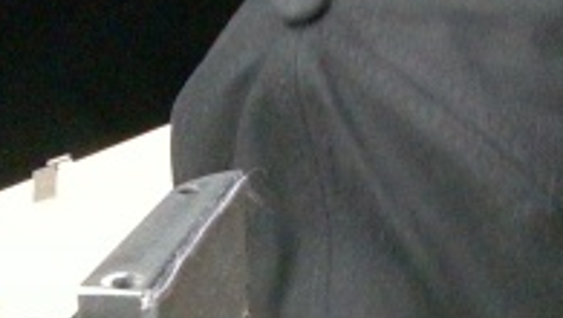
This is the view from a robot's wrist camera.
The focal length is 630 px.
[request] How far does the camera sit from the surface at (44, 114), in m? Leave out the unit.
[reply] 1.282
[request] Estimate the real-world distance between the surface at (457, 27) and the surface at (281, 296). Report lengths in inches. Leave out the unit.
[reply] 3.8
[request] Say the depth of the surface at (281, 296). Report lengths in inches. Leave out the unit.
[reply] 7.7
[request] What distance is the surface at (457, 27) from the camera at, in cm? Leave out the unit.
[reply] 16.9
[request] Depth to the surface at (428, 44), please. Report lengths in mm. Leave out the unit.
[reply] 168
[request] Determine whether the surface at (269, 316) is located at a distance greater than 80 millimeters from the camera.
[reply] yes
